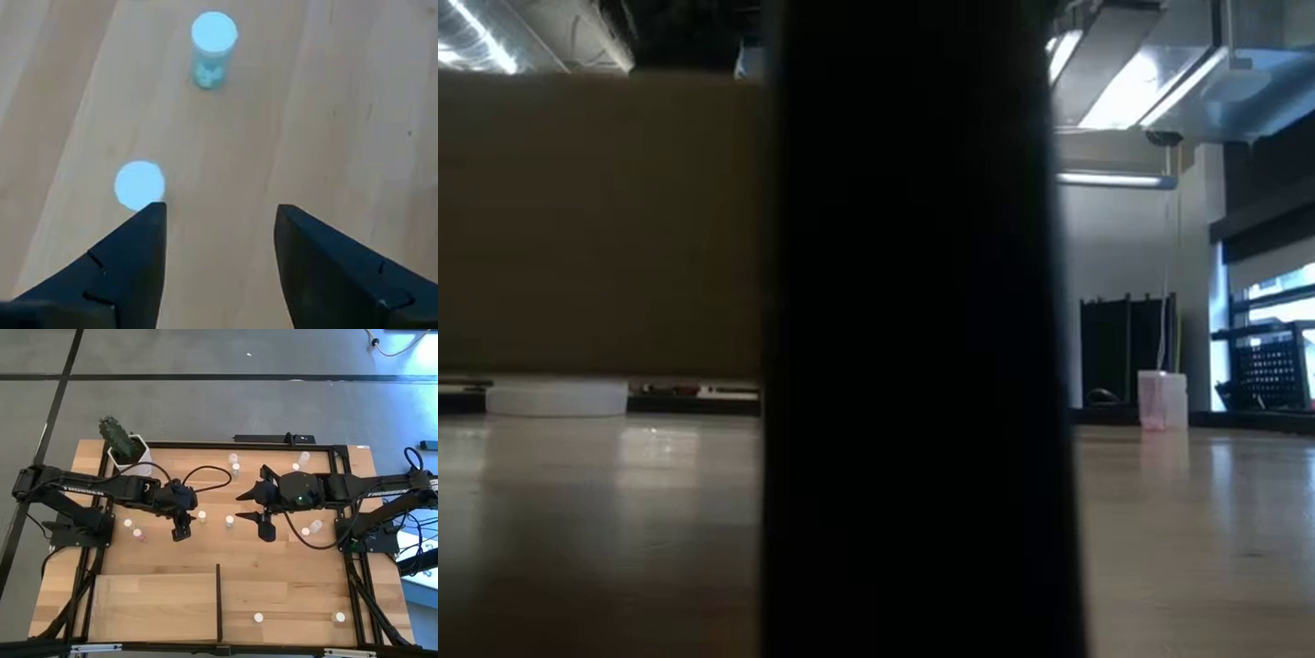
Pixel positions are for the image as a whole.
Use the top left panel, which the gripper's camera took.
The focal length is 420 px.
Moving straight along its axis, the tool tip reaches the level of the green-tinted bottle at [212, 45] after 15 cm.
